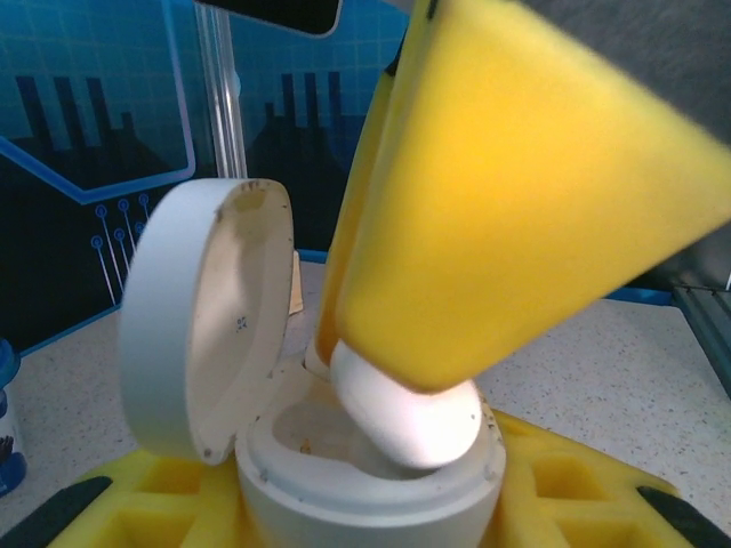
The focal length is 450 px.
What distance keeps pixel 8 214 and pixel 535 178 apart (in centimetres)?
63.3

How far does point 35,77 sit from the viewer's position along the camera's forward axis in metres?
0.515

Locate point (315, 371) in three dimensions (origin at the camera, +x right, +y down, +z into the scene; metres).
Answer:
(-0.009, 0.017, 0.078)

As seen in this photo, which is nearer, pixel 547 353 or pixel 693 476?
pixel 693 476

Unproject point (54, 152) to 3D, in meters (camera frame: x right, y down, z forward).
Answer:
(-0.385, -0.150, 0.543)

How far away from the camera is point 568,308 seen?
0.140 feet

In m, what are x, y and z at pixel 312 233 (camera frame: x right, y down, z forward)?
(-0.098, -0.074, 0.827)

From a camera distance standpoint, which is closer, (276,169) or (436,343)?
(436,343)

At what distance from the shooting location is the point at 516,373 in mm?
444

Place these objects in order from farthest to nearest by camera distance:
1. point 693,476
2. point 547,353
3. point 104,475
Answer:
1. point 547,353
2. point 693,476
3. point 104,475

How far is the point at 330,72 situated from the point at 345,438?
2.382 ft

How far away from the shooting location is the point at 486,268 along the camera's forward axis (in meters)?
0.043

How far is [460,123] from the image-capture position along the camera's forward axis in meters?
0.039

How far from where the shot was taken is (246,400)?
0.068 metres

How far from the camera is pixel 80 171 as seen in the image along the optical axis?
576mm

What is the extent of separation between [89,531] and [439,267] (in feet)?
0.165

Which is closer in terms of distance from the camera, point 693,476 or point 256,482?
point 256,482

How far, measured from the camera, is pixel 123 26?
1.991 ft

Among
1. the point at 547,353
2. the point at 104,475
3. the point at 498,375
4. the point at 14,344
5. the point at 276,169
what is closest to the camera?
the point at 104,475

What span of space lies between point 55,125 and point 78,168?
5.6 cm

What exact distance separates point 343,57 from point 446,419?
28.60 inches

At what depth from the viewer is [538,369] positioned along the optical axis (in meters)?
0.449

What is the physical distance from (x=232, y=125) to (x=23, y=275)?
41.0 cm
